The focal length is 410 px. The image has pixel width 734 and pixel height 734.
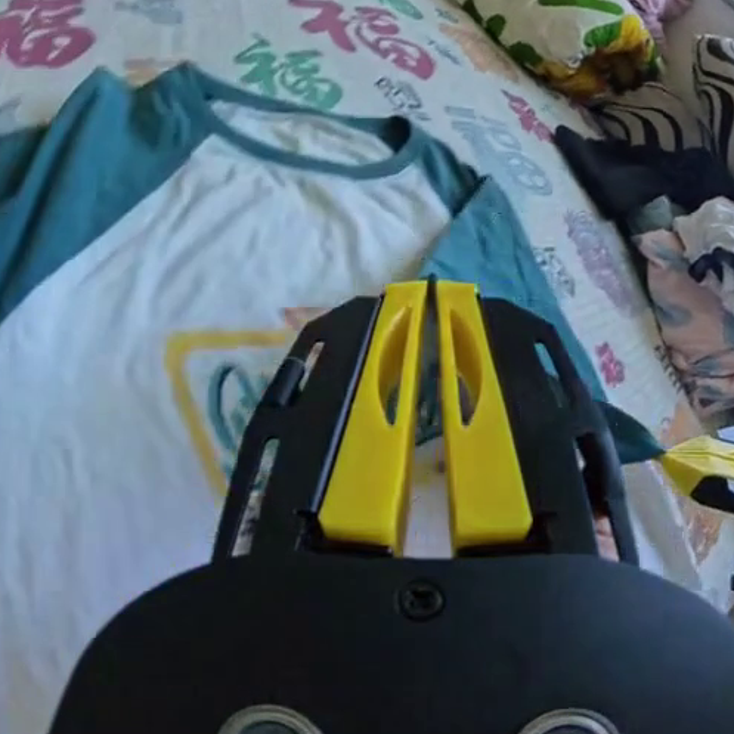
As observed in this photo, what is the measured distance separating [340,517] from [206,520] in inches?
6.17

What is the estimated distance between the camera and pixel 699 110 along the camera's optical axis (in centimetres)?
63.7

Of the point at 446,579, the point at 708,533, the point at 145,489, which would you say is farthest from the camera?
the point at 708,533

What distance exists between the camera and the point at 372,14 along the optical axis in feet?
1.581

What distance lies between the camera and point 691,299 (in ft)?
1.582

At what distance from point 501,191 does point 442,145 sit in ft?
0.273

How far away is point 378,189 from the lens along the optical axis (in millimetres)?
332

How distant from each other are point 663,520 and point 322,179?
0.440 meters

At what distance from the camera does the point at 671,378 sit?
473 mm

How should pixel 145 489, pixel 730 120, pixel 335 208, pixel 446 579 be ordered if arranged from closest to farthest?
pixel 446 579
pixel 145 489
pixel 335 208
pixel 730 120

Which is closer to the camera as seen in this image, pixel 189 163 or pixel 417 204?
pixel 189 163

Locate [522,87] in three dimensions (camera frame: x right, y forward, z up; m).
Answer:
(0.298, 0.649, 0.543)

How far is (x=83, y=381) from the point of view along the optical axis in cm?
19.4

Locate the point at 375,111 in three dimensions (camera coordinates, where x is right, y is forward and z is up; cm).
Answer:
(0.2, 37.5, 26.1)

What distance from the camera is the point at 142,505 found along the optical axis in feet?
0.615

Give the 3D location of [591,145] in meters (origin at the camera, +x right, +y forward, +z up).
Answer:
(0.410, 0.608, 0.396)

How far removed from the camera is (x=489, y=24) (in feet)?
2.276

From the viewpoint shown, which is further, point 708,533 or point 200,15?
point 708,533

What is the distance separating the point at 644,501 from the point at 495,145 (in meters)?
0.458

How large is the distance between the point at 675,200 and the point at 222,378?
29.71 inches

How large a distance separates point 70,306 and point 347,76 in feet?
1.194

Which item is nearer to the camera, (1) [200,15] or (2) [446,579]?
(2) [446,579]

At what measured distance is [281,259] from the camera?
10.57 inches
